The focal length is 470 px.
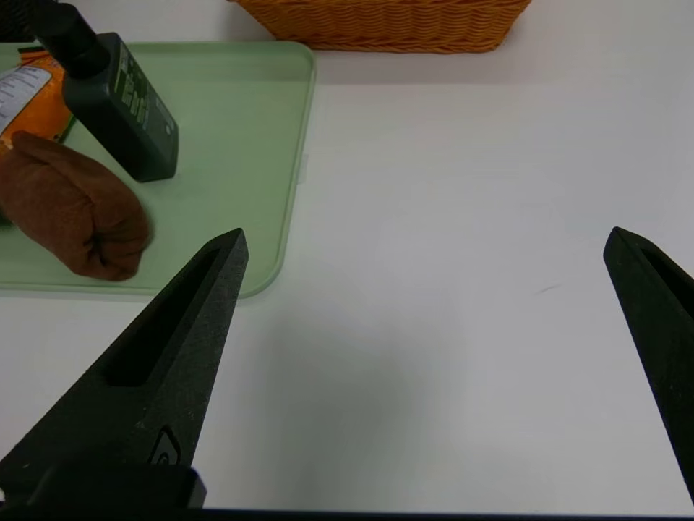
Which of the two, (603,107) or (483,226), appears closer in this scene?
(483,226)

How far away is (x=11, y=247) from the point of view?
0.405m

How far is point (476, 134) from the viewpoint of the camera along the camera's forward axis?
0.399 metres

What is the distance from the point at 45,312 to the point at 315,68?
310 millimetres

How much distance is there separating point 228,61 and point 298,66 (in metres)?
0.072

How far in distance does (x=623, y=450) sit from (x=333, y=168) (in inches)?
11.69

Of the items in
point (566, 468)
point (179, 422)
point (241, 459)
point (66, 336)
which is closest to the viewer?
point (179, 422)

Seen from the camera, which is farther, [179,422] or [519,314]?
[519,314]

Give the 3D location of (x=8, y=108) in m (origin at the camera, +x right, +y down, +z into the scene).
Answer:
(-0.276, -0.125, 0.405)

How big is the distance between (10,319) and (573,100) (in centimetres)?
49.7

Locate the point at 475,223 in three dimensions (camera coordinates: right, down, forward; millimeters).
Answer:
(101, -29, 362)

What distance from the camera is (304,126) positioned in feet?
1.381

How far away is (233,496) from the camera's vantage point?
0.302 m

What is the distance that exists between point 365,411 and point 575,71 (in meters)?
0.355

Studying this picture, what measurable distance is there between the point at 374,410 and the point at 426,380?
4.1 centimetres

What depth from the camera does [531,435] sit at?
291 millimetres

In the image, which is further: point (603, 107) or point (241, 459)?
point (603, 107)

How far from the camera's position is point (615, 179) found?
0.363 metres

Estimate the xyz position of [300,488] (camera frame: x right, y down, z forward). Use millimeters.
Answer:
(-29, 144, 298)

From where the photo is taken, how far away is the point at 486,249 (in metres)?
0.351

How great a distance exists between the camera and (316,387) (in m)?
0.324

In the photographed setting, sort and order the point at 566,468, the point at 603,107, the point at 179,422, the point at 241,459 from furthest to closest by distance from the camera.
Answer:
1. the point at 603,107
2. the point at 241,459
3. the point at 566,468
4. the point at 179,422

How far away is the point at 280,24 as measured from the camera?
441 mm
